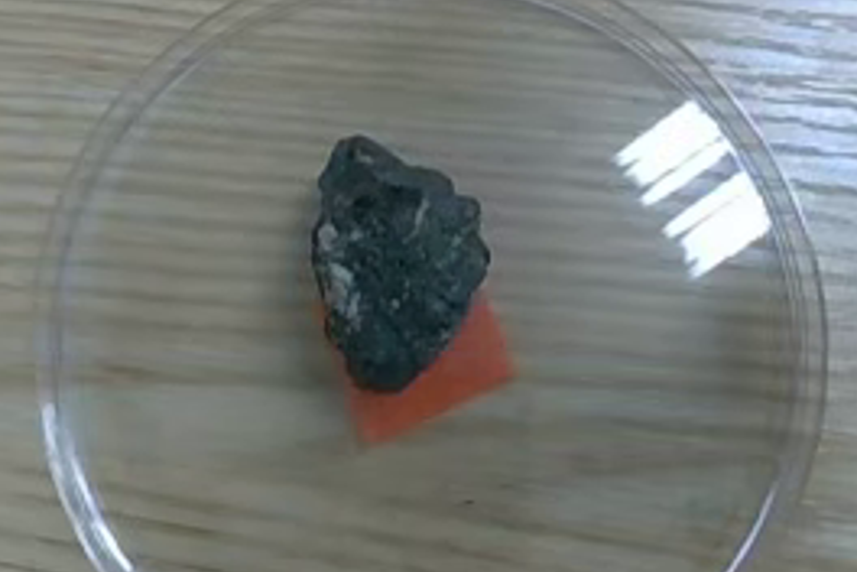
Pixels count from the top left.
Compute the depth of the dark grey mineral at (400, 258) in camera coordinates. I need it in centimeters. ~15.5 centimeters
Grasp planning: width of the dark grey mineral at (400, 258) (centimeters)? ~2.1 centimeters
